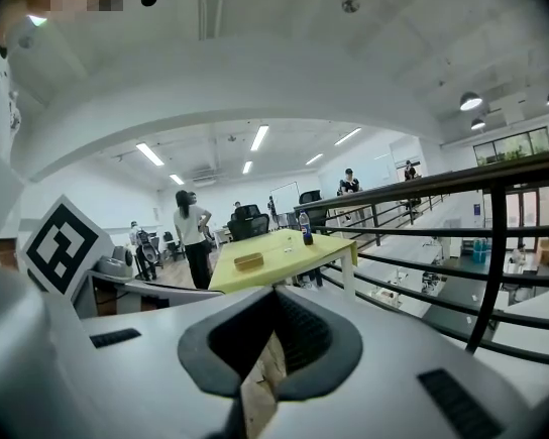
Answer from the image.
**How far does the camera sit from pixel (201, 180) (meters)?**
About 5.35 m

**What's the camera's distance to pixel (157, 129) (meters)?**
About 1.25 m

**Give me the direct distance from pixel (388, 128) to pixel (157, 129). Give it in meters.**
About 3.69 m

